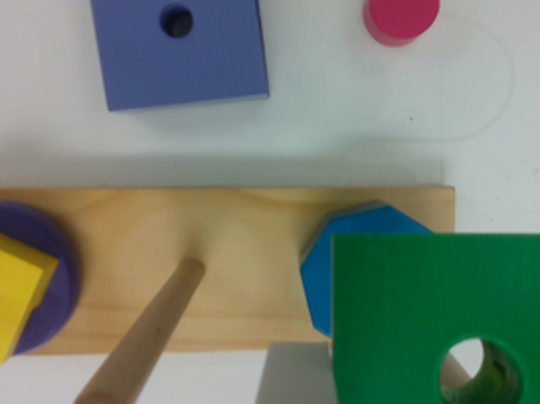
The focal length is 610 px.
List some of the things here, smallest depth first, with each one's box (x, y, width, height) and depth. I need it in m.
yellow block: [0, 234, 59, 128], 0.277 m
blue octagonal block: [301, 202, 130, 135], 0.290 m
purple round block: [0, 202, 81, 152], 0.294 m
wooden peg board: [0, 186, 455, 168], 0.315 m

